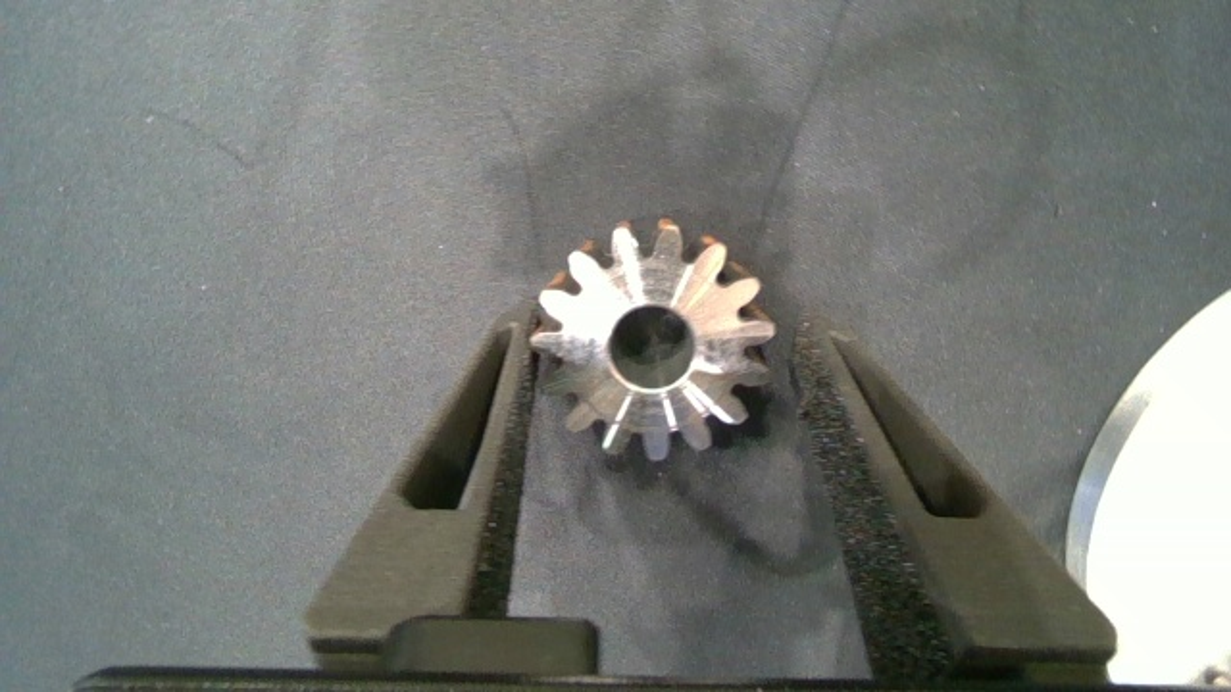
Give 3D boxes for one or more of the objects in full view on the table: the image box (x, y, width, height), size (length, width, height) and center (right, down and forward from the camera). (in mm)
1. silver metal gear: [531, 219, 244, 240]; [41, 40, 23]; [7, -3, 122] mm

